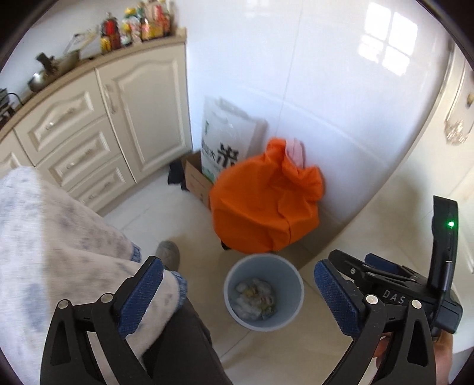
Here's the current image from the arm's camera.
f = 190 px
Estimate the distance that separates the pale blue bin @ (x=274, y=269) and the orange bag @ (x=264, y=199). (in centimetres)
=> Straight line: 25.3 centimetres.
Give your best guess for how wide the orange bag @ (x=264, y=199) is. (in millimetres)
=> 375 millimetres or so.
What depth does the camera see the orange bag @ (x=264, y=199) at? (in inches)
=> Roughly 22.5 inches from the viewpoint.
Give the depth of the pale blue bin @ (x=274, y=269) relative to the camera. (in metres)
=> 0.624 metres.
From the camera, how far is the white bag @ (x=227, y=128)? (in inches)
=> It's about 23.6 inches away.
